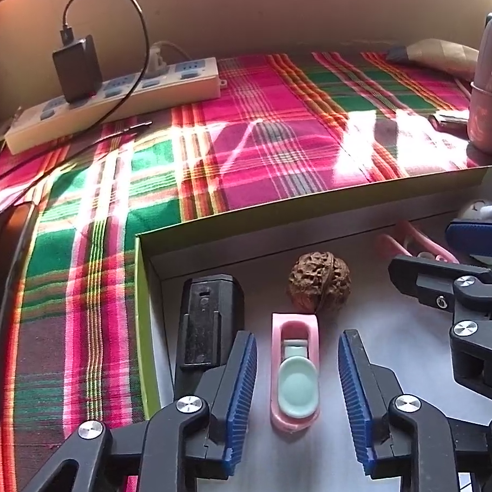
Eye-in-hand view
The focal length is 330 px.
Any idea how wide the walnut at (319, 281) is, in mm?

roughly 27 millimetres

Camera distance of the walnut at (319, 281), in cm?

About 13.8 centimetres.

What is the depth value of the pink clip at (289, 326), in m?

That's 0.127 metres.

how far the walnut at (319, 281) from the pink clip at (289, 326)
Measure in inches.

roughly 0.9 inches

